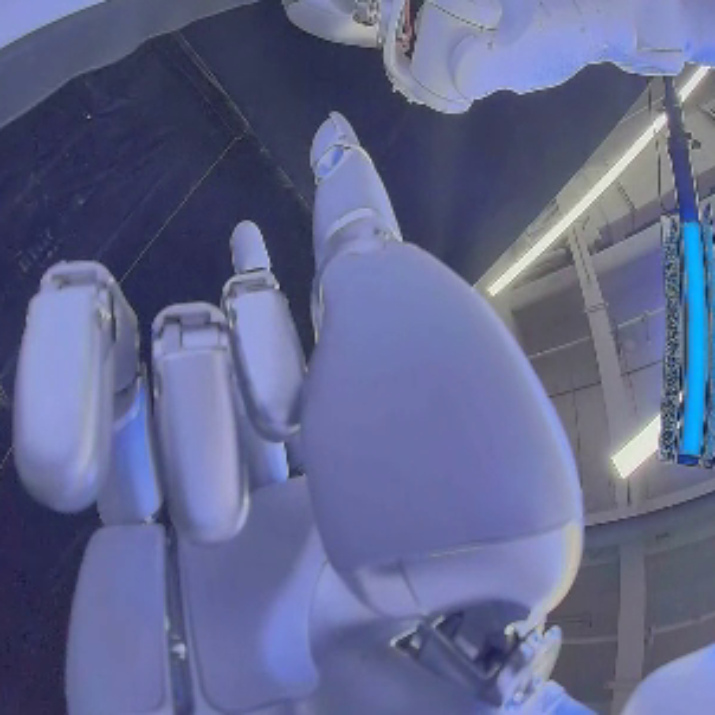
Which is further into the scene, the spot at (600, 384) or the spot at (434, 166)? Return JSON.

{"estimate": "spot at (600, 384)"}

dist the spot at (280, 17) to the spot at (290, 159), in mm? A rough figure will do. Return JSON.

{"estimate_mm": 354}

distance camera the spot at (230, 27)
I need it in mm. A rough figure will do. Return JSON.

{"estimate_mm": 639}

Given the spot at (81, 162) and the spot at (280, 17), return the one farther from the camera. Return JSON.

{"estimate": "spot at (280, 17)"}

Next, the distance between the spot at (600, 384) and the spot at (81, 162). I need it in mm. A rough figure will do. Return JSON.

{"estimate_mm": 3235}

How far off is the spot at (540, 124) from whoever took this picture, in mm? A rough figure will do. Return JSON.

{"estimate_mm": 987}

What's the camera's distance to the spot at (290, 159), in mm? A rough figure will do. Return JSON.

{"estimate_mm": 882}

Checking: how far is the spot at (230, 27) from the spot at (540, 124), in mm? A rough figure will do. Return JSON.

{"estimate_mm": 1146}

